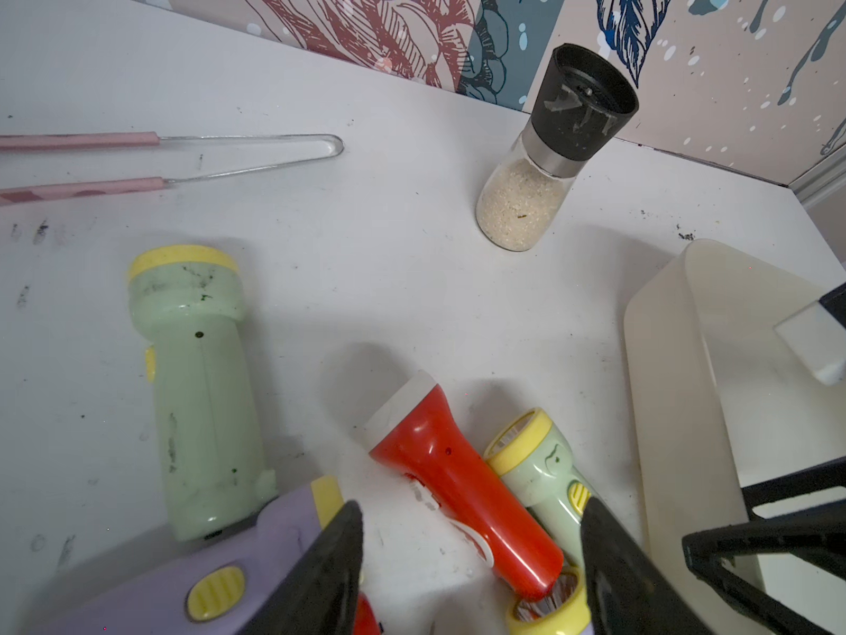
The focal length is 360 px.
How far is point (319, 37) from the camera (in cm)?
35.5
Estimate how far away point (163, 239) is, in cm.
21.0
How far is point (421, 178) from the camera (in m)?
0.308
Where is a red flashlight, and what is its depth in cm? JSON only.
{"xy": [460, 472], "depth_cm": 17.6}
